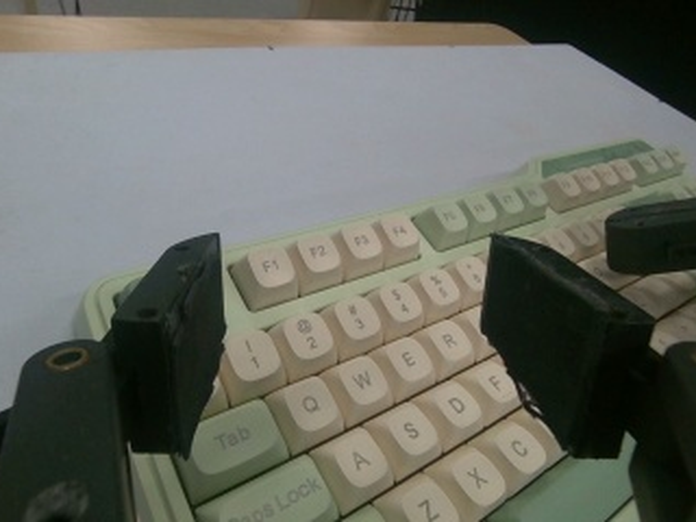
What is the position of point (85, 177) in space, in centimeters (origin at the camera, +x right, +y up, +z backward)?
(-12.3, 3.9, -21.0)

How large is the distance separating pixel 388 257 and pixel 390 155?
0.434 feet

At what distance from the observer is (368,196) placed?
260 mm

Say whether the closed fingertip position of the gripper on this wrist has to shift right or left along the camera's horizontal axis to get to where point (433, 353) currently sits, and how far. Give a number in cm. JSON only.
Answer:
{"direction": "right", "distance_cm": 2.8}

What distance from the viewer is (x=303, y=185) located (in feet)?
0.825

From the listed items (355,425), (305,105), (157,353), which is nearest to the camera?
(157,353)

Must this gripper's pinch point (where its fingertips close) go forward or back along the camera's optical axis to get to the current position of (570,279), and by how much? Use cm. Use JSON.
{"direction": "back", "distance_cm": 3.0}

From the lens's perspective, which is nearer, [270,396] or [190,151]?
[270,396]

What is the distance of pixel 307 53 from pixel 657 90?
1.525 feet

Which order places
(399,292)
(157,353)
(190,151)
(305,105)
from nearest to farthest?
(157,353) → (399,292) → (190,151) → (305,105)

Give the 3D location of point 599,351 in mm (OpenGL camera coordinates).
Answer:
(37, -13, -73)

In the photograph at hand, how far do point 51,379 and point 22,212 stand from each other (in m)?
0.161

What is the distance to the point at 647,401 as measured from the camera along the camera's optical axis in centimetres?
7.1

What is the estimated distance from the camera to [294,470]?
0.119 meters

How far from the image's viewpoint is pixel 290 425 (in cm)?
12.6

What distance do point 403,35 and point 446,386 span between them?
0.437 meters

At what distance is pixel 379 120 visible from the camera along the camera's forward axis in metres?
0.325

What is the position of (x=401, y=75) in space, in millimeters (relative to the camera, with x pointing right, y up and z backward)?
(42, 150, -386)

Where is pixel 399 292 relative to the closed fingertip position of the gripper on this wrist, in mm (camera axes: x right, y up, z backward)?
(17, -9, -54)

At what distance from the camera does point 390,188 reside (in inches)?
10.74

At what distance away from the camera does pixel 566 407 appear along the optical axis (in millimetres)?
79

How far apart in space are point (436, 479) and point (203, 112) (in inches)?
9.18

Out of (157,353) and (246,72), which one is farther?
(246,72)

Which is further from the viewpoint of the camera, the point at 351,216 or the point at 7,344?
the point at 351,216

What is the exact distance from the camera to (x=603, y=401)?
0.245 feet

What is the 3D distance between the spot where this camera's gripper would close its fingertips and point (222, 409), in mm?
53

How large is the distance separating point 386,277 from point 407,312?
0.020m
